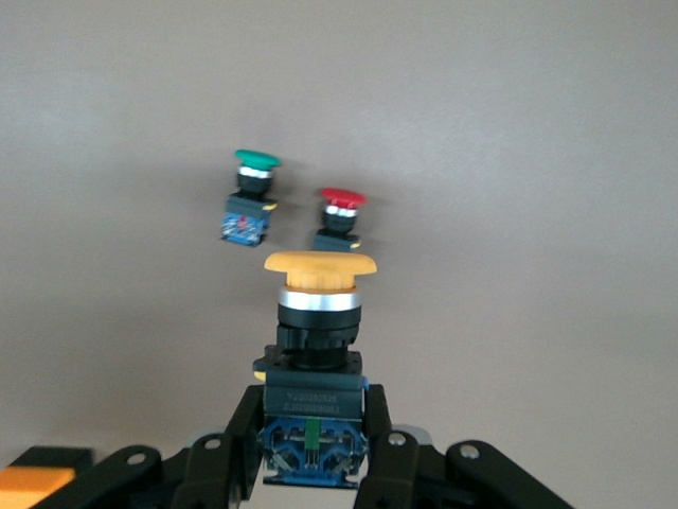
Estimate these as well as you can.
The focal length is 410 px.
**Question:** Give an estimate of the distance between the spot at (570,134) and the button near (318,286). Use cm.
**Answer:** 30.7 cm

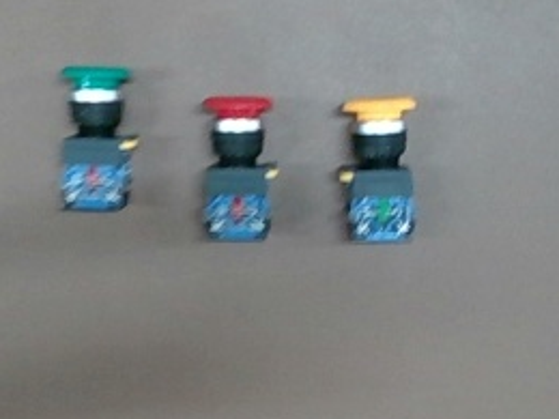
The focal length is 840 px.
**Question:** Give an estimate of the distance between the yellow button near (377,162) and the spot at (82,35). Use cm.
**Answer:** 18.0 cm

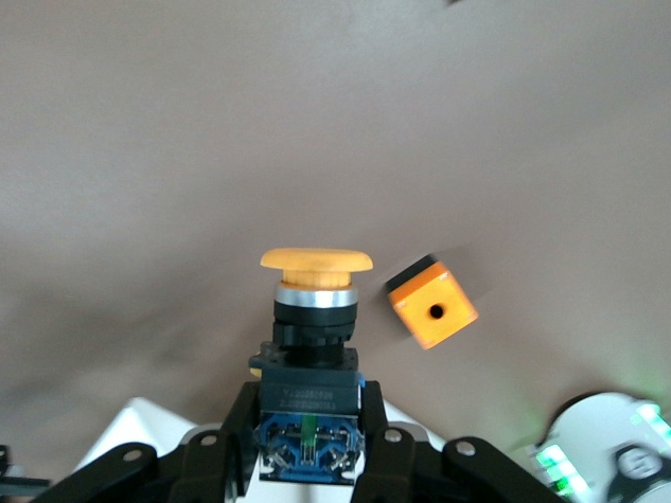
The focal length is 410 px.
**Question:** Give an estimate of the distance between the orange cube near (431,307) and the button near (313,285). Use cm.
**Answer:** 38.0 cm

